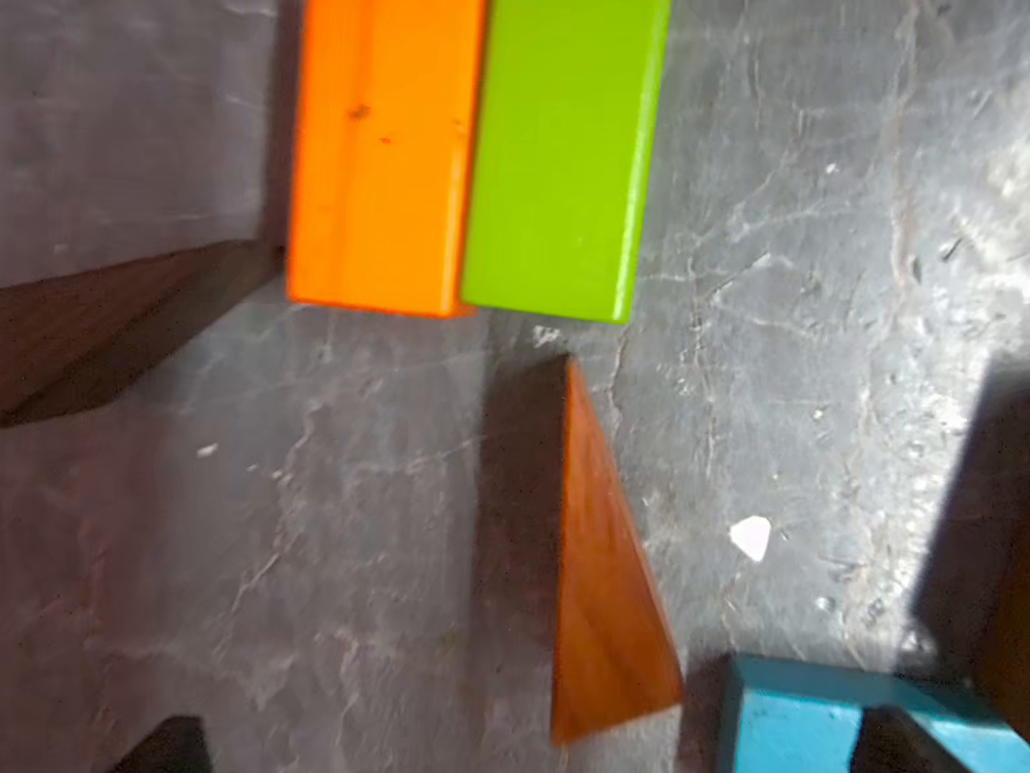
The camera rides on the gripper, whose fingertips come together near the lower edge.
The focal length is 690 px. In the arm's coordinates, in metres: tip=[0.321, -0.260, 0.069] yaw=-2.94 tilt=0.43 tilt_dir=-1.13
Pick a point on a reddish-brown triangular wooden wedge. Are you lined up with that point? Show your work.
Reddish-brown triangular wooden wedge: pixel (603, 586)
Where the gripper would land: (548, 653)
Gap right in the picture ≈ 0.009 m
Gap up in the picture ≈ 0.011 m
Picture right, in the arm's axes = (cos(yaw), sin(yaw)) = (cos(-2.94), sin(-2.94)) = (-0.980, -0.200)
Picture up, in the arm's axes = (-sin(yaw), cos(yaw)) = (0.200, -0.980)
Move = gap right × picture right + gap up × picture up = 0.009 × (-0.980, -0.200) + 0.011 × (0.200, -0.980) = (-0.007, -0.013) m
Target = tip + move = (0.321, -0.260) + (-0.007, -0.013) = (0.314, -0.273) m
Length of the move = √((-0.007)² + (-0.013)²) = 0.015 m
Lined up (within 0.02 m)? 0.015 < 0.02, so yes
